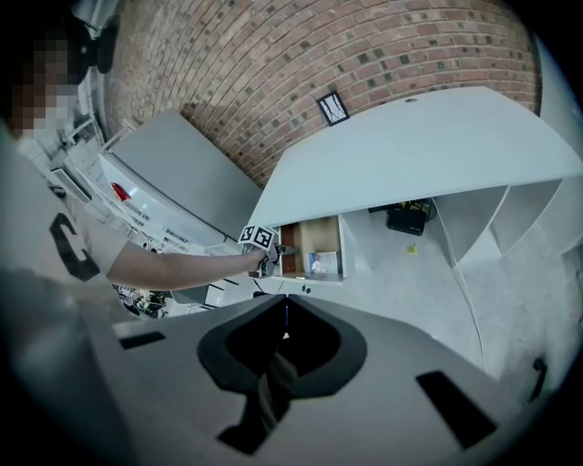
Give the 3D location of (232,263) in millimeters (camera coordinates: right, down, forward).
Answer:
(-158, 97, 361)

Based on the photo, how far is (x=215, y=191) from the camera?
808 mm

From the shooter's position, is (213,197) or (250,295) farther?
(250,295)

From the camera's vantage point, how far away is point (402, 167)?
26.1cm

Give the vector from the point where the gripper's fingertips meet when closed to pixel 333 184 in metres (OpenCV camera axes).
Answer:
(0.137, -0.184, 0.278)

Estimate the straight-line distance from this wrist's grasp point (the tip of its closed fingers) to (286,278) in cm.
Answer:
44.4

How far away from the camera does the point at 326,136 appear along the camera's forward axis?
0.587m

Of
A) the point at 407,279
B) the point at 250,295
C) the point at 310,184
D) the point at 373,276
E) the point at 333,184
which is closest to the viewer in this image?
the point at 333,184

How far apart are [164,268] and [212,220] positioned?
1.902 feet

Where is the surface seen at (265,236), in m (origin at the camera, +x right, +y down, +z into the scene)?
(-0.072, 0.022, 0.411)

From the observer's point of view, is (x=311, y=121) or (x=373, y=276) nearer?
(x=311, y=121)

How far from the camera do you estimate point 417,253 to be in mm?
677

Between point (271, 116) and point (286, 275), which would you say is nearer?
point (286, 275)

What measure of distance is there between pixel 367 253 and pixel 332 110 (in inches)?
30.70

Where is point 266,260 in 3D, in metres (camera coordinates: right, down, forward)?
(-0.071, 0.099, 0.417)

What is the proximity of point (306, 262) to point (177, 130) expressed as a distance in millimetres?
1107

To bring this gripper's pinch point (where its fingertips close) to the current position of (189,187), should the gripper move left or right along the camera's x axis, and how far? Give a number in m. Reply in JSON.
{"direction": "left", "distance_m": 0.571}

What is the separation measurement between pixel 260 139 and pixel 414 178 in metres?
0.883

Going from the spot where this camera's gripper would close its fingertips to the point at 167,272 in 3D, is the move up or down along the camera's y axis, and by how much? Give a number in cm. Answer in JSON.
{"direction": "down", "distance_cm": 4.6}

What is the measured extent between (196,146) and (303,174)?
0.764 metres

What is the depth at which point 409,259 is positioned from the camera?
695mm

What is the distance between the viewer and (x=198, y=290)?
1.117 metres

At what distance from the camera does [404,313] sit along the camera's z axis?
1.854ft

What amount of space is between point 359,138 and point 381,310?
0.899 metres

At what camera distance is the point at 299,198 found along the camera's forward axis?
1.485 ft

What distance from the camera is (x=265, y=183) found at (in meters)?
1.150

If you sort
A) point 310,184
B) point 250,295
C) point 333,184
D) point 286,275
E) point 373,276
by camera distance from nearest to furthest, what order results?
point 333,184 → point 310,184 → point 286,275 → point 373,276 → point 250,295
